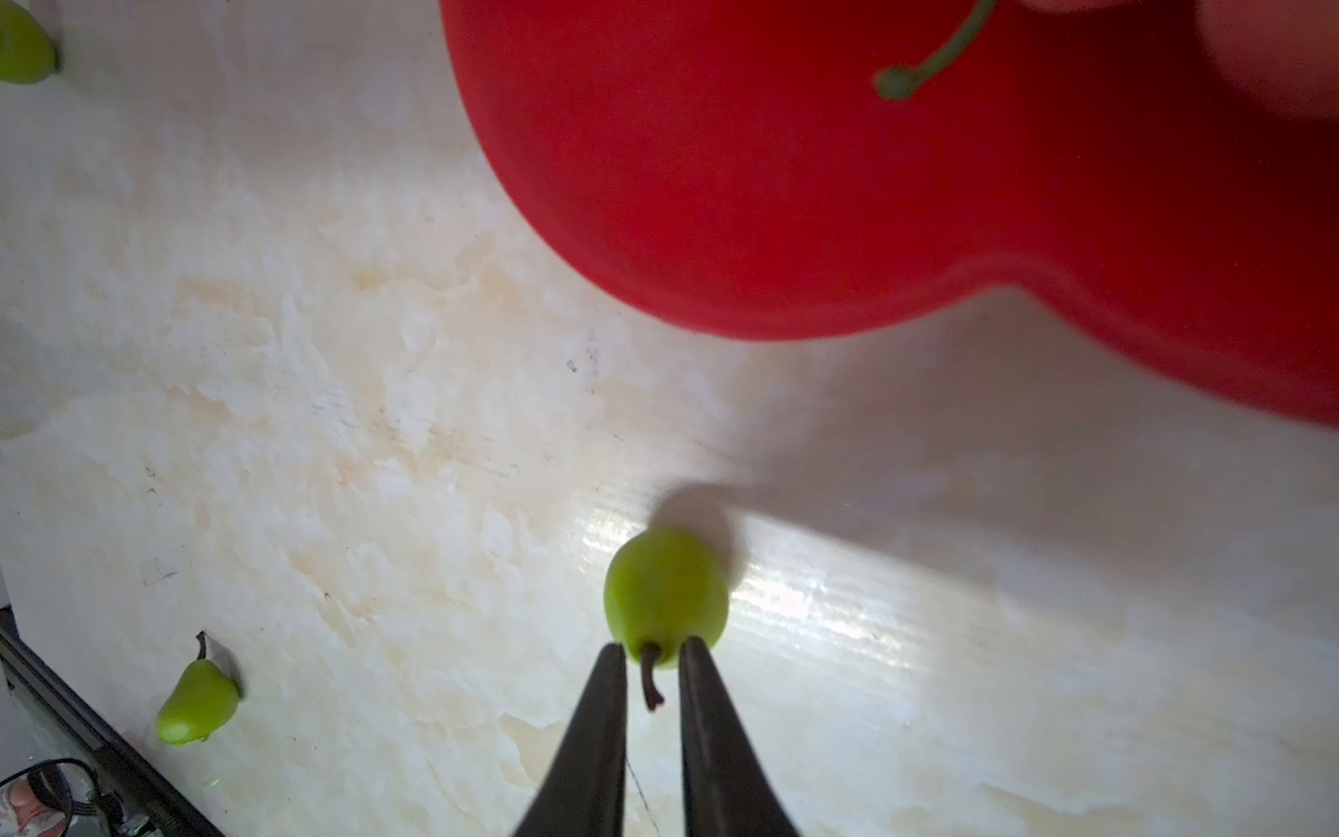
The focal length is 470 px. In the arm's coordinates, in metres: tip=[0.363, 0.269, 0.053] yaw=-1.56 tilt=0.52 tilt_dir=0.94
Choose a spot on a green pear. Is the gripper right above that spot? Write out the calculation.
Green pear: pixel (664, 586)
Spot straight below the gripper: (658, 648)
Gap right in the picture ~ -0.003 m
Gap up in the picture ~ 0.008 m
Picture right, in the arm's axes = (cos(yaw), sin(yaw)) = (cos(-1.56), sin(-1.56)) = (0.011, -1.000)
Picture up, in the arm's axes = (-sin(yaw), cos(yaw)) = (1.000, 0.011)
Move = gap right * picture right + gap up * picture up = -0.003 * (0.011, -1.000) + 0.008 * (1.000, 0.011) = (0.008, 0.003) m
New position = tip + move = (0.363, 0.269) + (0.008, 0.003) = (0.371, 0.272) m
Length of the move = sqrt(0.008**2 + 0.003**2) = 0.009 m
Lined up (within 0.02 m)? 0.009 < 0.02, so yes
